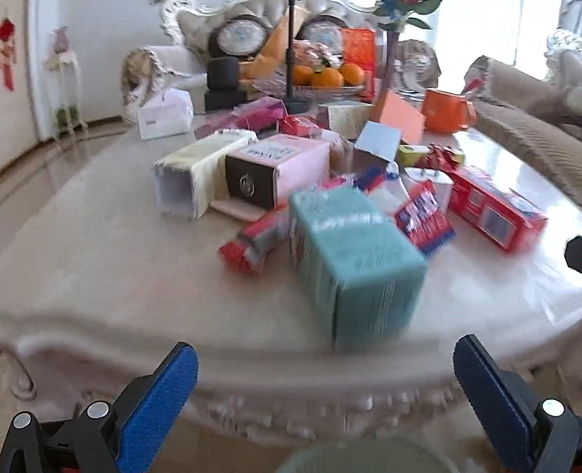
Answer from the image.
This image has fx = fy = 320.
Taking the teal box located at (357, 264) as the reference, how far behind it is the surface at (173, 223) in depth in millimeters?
128 mm
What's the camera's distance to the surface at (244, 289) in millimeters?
196 mm
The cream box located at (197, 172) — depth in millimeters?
252 mm
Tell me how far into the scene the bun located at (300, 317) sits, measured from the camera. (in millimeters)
Bun not visible
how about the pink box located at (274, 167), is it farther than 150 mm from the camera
Yep
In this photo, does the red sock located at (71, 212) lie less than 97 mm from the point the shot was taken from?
Not found
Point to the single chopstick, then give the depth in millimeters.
Not in frame
